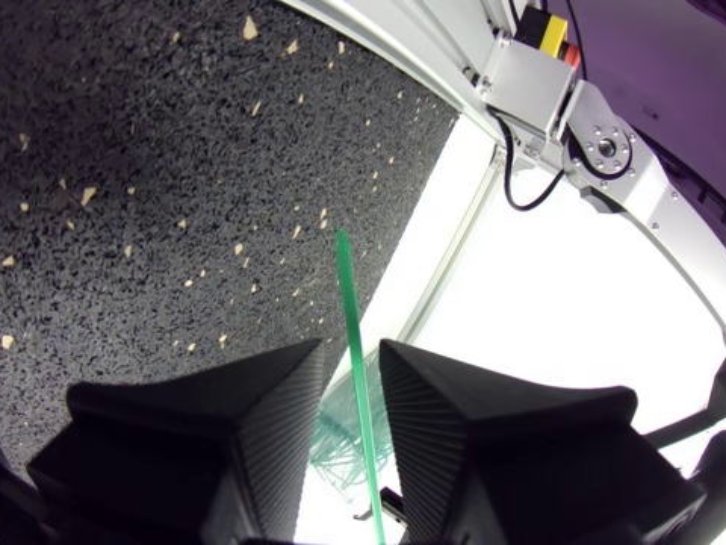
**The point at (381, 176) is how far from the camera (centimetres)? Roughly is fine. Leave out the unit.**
22

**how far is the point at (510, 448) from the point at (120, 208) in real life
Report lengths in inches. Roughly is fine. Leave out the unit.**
4

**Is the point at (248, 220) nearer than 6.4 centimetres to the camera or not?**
No.

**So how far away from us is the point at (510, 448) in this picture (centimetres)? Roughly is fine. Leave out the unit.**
4

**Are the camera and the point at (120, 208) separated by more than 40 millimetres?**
Yes.

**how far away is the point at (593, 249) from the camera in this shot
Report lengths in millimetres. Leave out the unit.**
556

